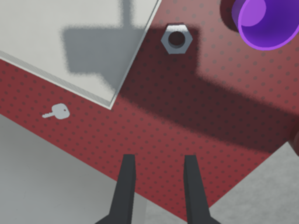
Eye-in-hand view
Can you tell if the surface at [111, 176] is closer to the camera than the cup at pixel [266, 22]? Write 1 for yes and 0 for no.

0

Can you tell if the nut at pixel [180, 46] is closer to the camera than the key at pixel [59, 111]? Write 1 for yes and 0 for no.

1

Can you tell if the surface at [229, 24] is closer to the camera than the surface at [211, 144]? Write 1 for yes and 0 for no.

1

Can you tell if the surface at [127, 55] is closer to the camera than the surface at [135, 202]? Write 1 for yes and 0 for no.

1

